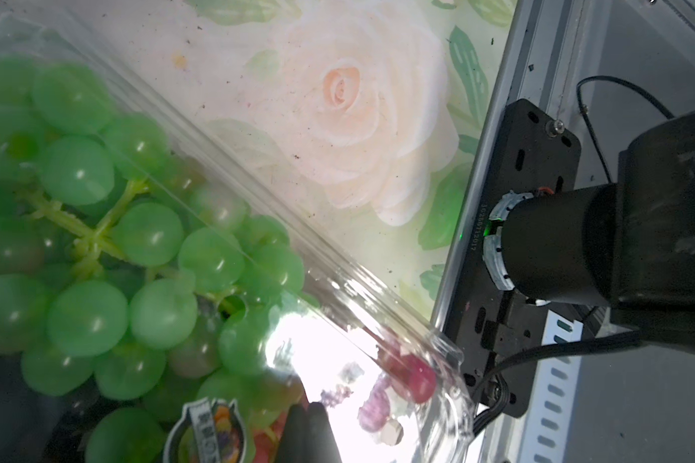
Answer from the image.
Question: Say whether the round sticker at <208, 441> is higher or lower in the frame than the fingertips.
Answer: lower

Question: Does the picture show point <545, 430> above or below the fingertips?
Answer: below

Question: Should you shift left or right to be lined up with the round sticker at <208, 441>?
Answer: left

